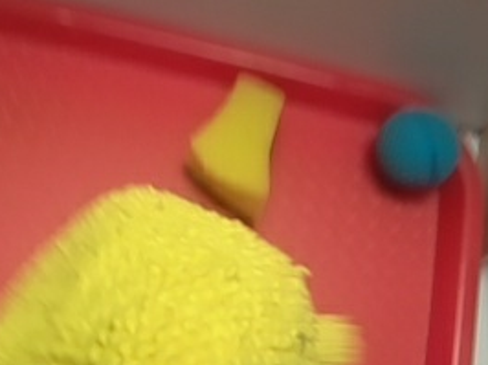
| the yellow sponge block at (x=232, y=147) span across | 38 millimetres. |
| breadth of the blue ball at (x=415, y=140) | 38 millimetres. |
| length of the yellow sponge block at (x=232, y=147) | 68 millimetres. |
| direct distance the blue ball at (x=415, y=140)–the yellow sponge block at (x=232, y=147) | 89 millimetres. |
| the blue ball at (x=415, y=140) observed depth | 292 millimetres. |
